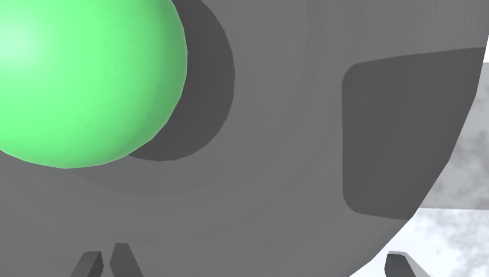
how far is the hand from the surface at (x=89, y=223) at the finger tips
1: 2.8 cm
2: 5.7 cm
2
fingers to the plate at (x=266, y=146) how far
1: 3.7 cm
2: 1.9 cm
1
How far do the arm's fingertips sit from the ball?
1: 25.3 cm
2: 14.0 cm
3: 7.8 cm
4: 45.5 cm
3
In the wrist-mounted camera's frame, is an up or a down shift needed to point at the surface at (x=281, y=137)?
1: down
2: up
2
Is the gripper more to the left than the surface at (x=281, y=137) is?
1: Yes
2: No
1
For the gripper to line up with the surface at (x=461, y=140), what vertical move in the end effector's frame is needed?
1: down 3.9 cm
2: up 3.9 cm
2
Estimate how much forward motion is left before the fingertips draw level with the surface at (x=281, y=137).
1.3 cm
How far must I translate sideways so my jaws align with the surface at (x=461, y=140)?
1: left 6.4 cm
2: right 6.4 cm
2
